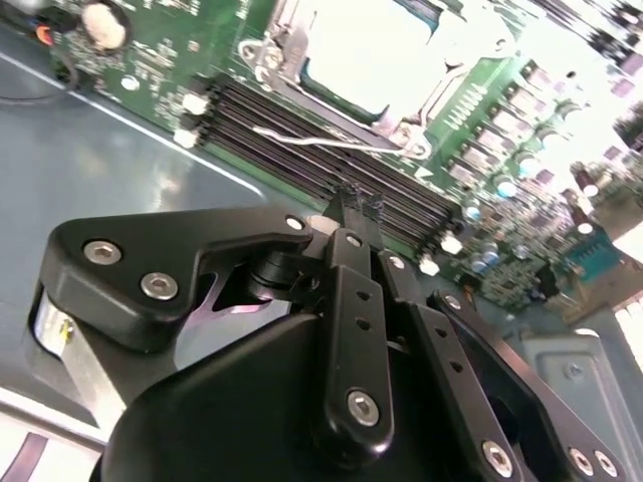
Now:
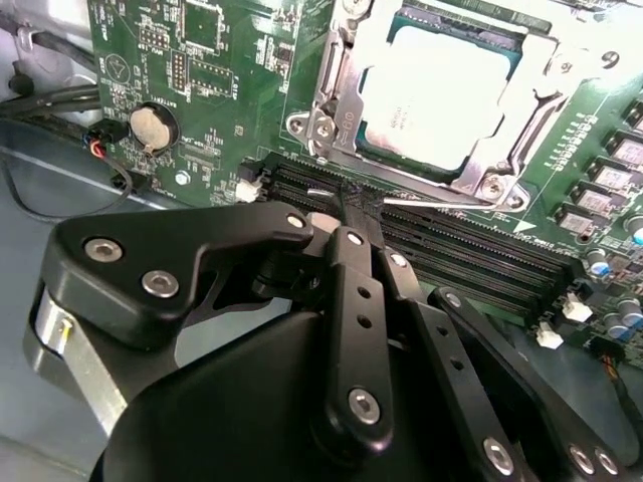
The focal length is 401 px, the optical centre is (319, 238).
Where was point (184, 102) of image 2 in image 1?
[142, 7]
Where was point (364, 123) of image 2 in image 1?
[307, 59]
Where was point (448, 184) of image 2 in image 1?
[369, 126]
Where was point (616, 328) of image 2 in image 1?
[477, 264]
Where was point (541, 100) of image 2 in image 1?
[449, 68]
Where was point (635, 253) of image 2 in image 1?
[499, 205]
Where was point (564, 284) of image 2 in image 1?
[445, 223]
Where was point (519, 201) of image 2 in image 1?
[423, 150]
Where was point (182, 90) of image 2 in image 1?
out of view
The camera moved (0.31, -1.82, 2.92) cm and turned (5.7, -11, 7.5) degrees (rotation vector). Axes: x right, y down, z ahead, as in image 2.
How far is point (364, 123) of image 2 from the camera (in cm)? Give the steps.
In image 1: (307, 59)
Lens distortion: small
Corrected for the turn = (307, 59) rotated by (-5.7, 11, -7.5) degrees = (363, 102)
Disparity in y = 102 - 123 = -21 px
Pixels from centre = 102 - 238 = -136 px
Depth = (focal length × move down - pixels from centre × move ahead) / disparity = (401 × (-1.82) - (-136) × 2.92) / (-21) = (-729.82 - (-397.12)) / (-21) = -332.7 / (-21) = 15.8 cm
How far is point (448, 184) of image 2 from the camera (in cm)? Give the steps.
In image 1: (369, 126)
Lens distortion: small
Corrected for the turn = (369, 126) rotated by (-5.7, 11, -7.5) degrees = (435, 154)
Disparity in y = 154 - 184 = -30 px
Pixels from centre = 154 - 238 = -84 px
Depth = (focal length × move down - pixels from centre × move ahead) / disparity = (401 × (-1.82) - (-84) × 2.92) / (-30) = (-729.82 - (-245.28)) / (-30) = -484.54 / (-30) = 16.2 cm
